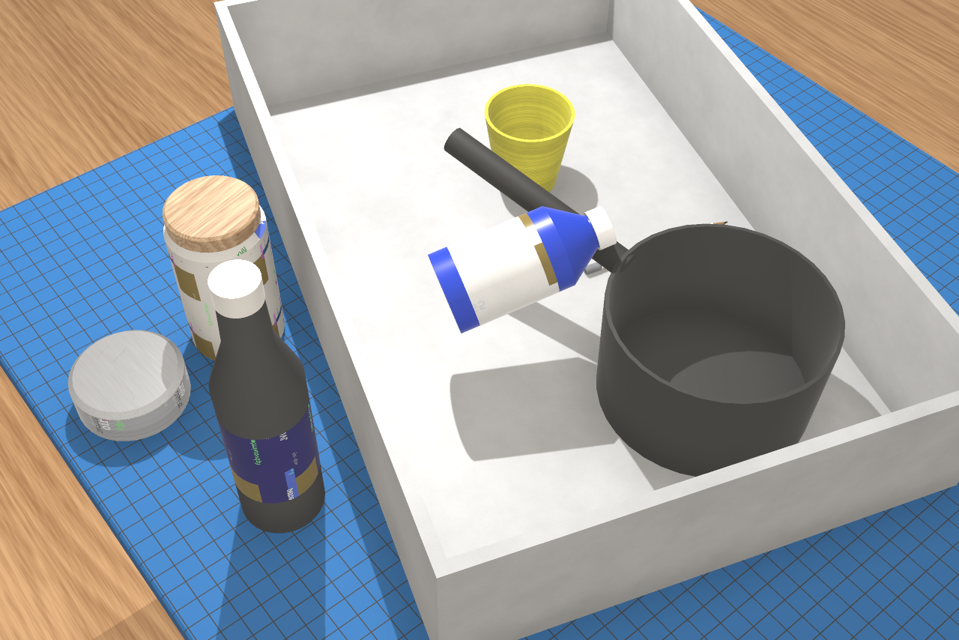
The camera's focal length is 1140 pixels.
From the pot at (700,333), how far is the spot at (512,210)?
Answer:
20.7 centimetres.
Ranking the spot at (374,417) and the cup at (530,122) by distance from the camera, which comes out farther?
Answer:
The cup at (530,122).
Camera distance of the can at (129,385)?
Answer:
84.0 centimetres.
As seen in the photo, which lies farther from the camera: the jar at (211,239) or the spot at (379,288)?
Answer:
The spot at (379,288).
Could you estimate how far the pot at (700,333) is from the camera?
Answer:
91.5 centimetres.
What's the distance from my viewpoint to the spot at (440,315)?
Answer:
93.0 centimetres.
The spot at (512,210) — depth?
Answer:
101.1 centimetres.
